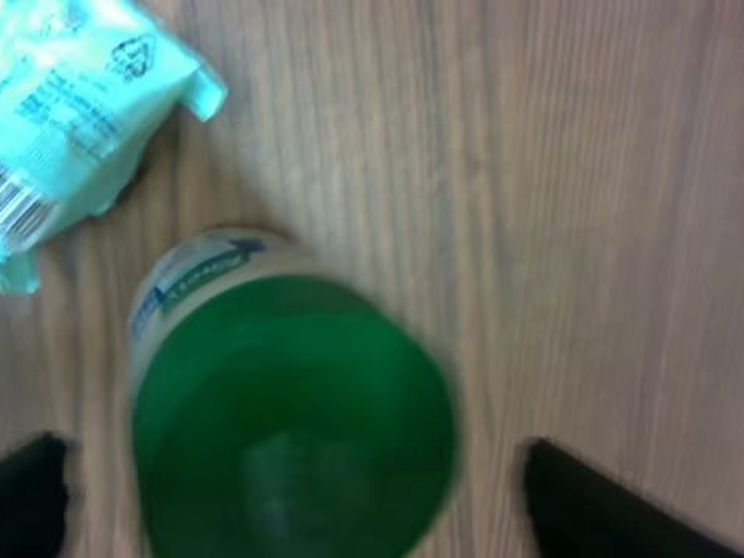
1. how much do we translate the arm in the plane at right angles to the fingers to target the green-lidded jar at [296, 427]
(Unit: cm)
Left: 0.2 cm, then up: 1.1 cm
